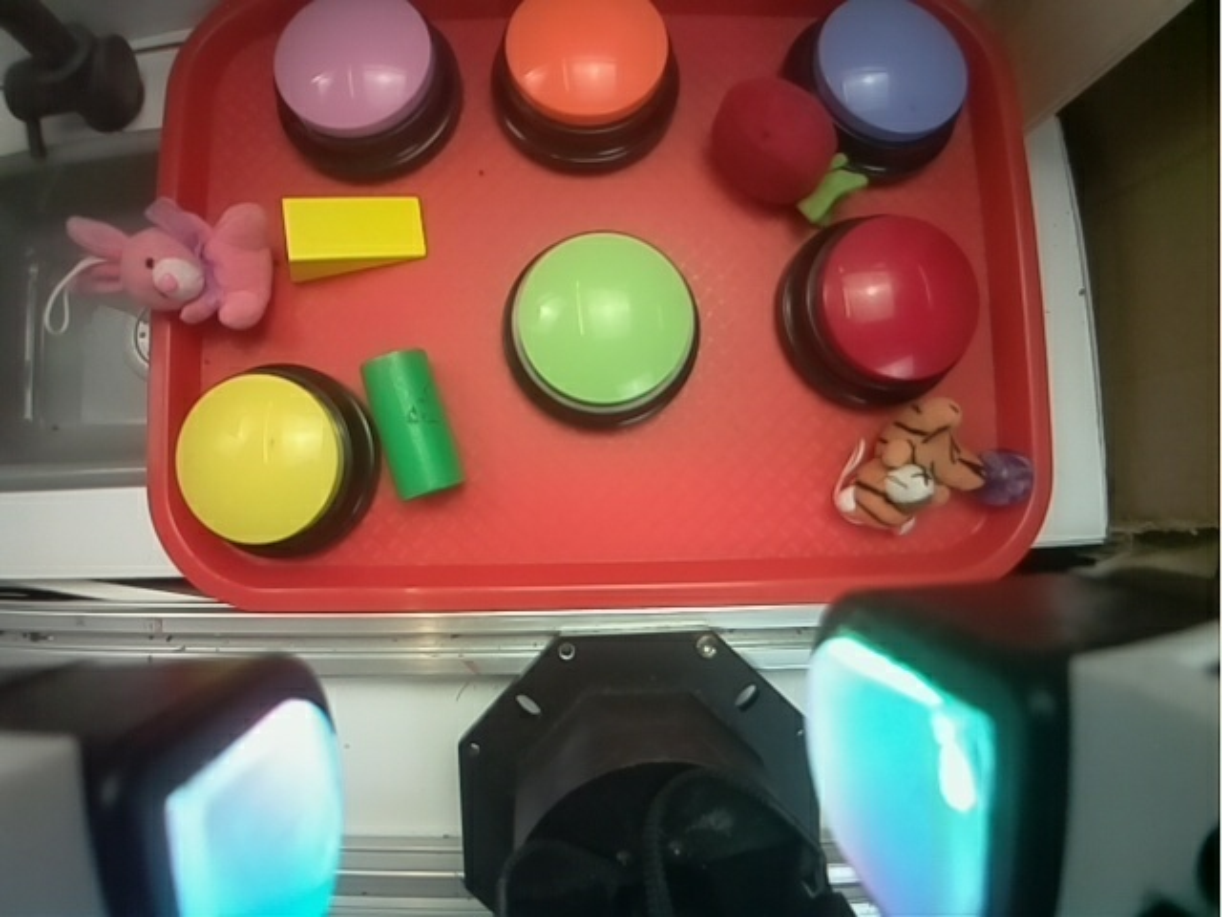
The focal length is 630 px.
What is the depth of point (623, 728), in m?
0.217
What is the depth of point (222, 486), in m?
0.240
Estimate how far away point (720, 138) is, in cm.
26.9
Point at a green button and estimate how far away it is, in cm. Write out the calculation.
Position in the image: (604, 310)
Opposite edges: (512, 321), (695, 321)
Apparent size = 695 - 512 = 183 px
Physical size ≈ 7.4 cm
Distance = focal length · physical size / apparent size = 630 · 7.4 / 183 = 25.5 cm
